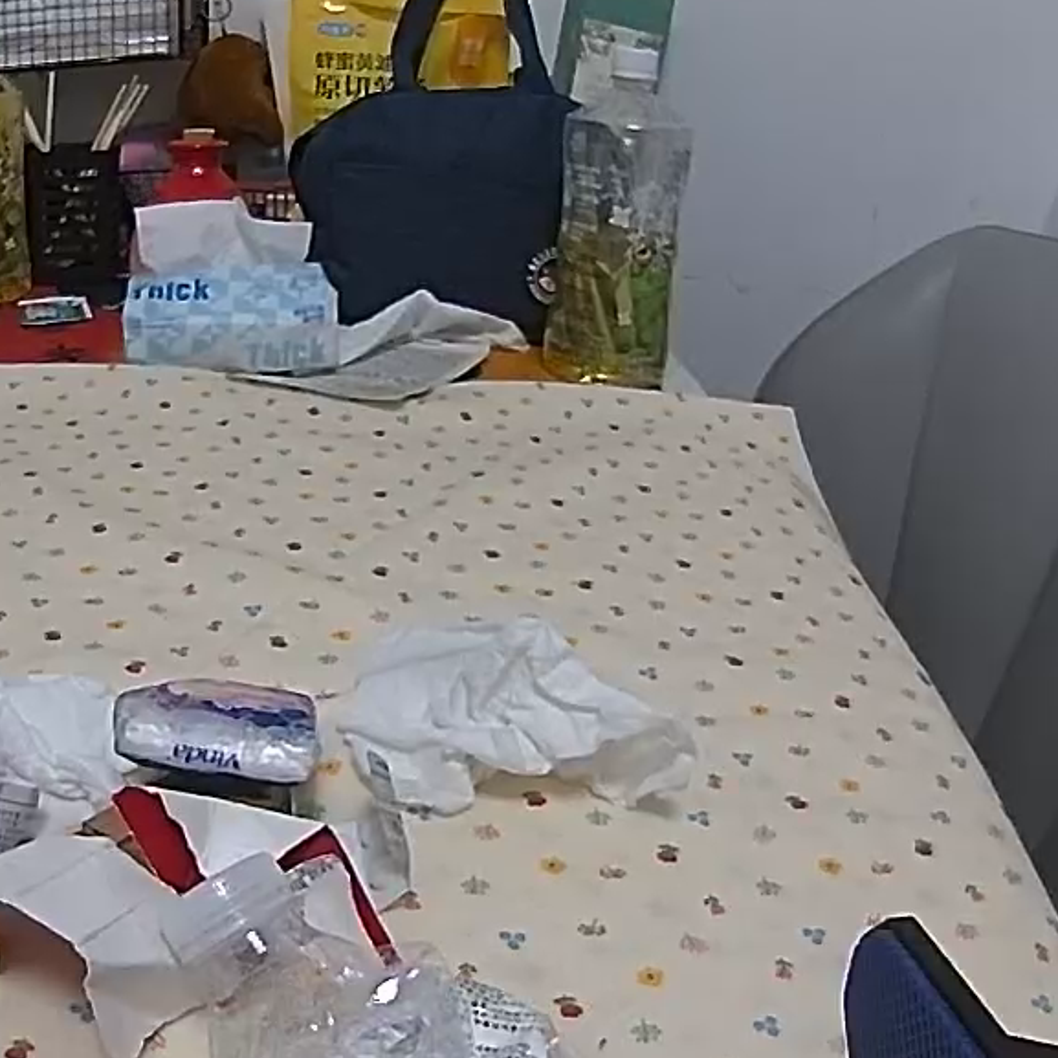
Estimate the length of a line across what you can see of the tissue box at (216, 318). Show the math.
Actual size: about 13.4 cm
Edges: (123, 318), (334, 318)
Apparent size = 334 - 123 = 211 px
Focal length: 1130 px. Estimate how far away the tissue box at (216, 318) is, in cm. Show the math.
Distance from the camera = focal length * actual size / apparent size = 1130 * 13.4 / 211 = 71.8 cm
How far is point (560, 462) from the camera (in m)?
0.603
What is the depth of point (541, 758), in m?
0.344
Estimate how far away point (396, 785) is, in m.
0.349
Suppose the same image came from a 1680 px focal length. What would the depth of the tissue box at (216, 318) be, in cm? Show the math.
Distance from the camera = focal length * actual size / apparent size = 1680 * 13.4 / 211 = 106.7 cm
